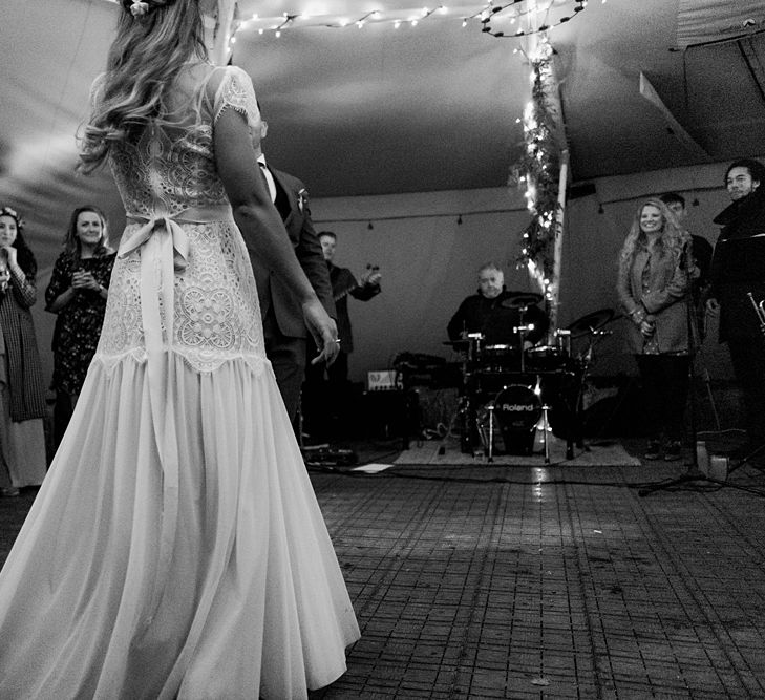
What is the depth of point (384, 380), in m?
8.26
